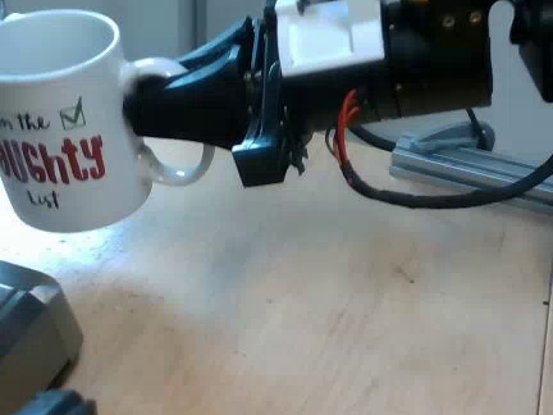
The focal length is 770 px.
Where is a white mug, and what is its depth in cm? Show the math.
Position in the image: (46, 124)
Edges: (49, 10), (128, 214)
Size in the image = sqrt((128 - 49)^2 + (214 - 10)^2) = 219 px
Physical size: about 11.6 cm
Distance from the camera = focal length * physical size / size in the image = 770 * 11.6 / 219 = 40.8 cm
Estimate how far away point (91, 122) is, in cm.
38.7
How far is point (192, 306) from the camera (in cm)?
45.9
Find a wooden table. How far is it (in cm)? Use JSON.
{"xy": [339, 342], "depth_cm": 45.1}
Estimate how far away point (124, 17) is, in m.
1.42
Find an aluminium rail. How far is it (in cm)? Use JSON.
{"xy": [493, 176], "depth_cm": 57.5}
